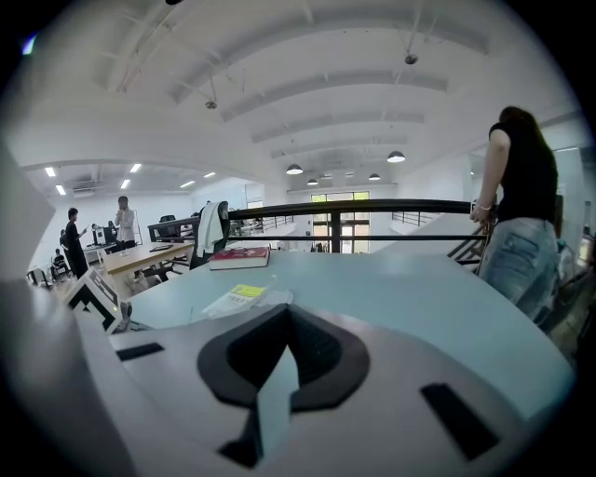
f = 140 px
Measure the spot at column 257, row 156 to the book @ column 237, row 298, straight line. Report lengths in feet. No need to be exact. Number only.
Answer:
18
Along the viewing direction, how far away is the spot at column 266, row 143 in feet? No need to be exact. Number only.
Answer:
15
For the log: distance between the spot at column 189, row 157 and the spot at column 401, row 318 in feet? No need to be exact. Number only.
Answer:
13
Distance of the book @ column 237, row 298 from the lens in feet? No need to be exact. Number only.
Answer:
1
please estimate depth for the spot at column 196, row 272
Report lengths in feet. No need to be exact. Number only.
Answer:
2
The spot at column 257, row 156 is how far from the camera in feet? No need to be exact. Number only.
Answer:
16
what is the distance from camera to the spot at column 299, row 147 minus the distance to the spot at column 189, row 157
Report lengths in feet. No need to be exact. Number only.
Answer:
8
how far the spot at column 266, row 143 from the spot at column 292, row 293
Report lengths in feet. No need to be exact. Number only.
Answer:
18
